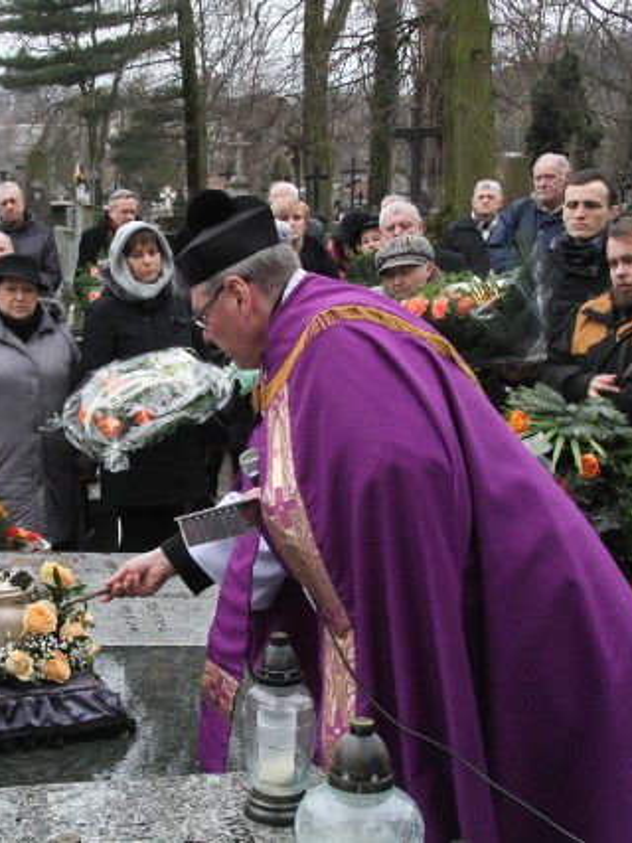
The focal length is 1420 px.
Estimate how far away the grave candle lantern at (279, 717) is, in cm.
276.0
